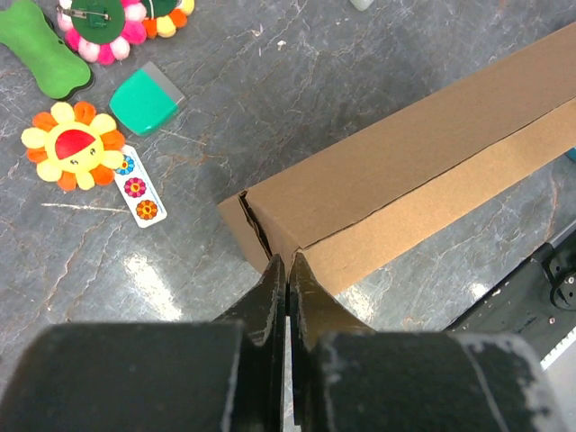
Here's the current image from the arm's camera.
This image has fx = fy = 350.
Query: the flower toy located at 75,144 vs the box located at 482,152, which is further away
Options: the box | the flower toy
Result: the flower toy
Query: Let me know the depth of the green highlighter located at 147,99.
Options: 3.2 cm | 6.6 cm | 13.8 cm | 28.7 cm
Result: 28.7 cm
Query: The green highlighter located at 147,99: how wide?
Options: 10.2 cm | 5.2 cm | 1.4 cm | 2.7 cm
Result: 5.2 cm
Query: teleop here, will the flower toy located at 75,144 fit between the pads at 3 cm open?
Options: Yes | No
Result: No
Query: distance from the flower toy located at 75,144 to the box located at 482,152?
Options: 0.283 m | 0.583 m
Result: 0.283 m
